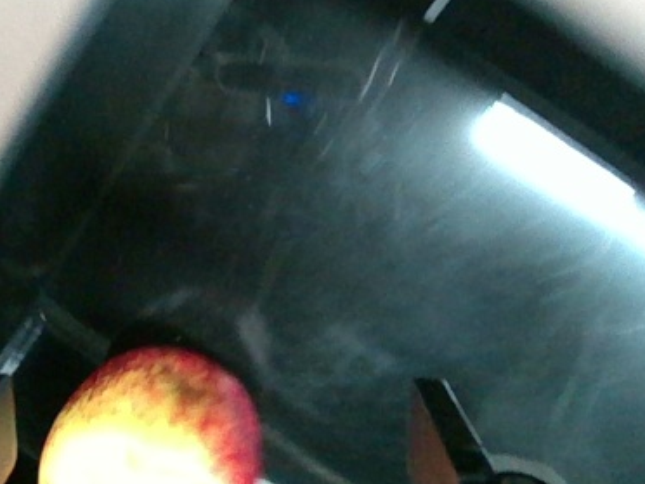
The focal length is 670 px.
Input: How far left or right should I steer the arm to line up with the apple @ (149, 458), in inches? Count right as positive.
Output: -0.6
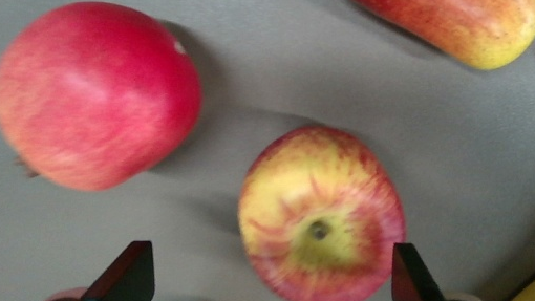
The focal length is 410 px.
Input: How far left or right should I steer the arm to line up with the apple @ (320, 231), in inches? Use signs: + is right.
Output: 0.8
